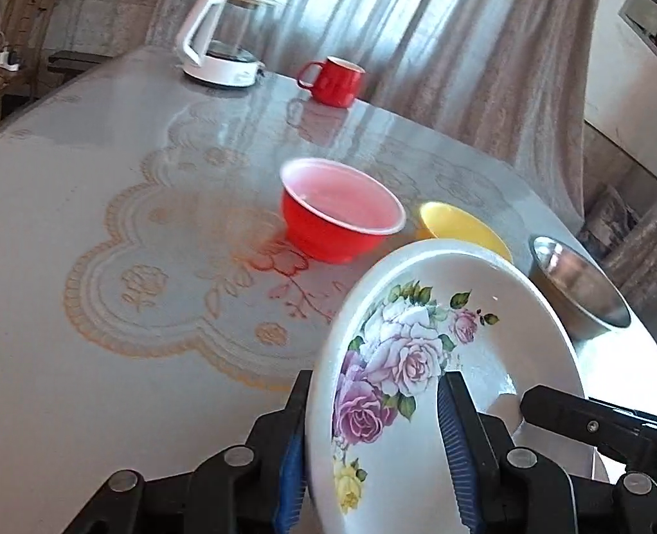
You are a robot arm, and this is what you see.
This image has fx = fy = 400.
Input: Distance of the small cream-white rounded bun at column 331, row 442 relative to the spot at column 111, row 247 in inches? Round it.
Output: I can't see the small cream-white rounded bun here.
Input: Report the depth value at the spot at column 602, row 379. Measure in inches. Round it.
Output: That's 14in.
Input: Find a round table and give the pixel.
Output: column 61, row 213
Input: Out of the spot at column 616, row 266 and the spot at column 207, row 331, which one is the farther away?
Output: It's the spot at column 616, row 266.
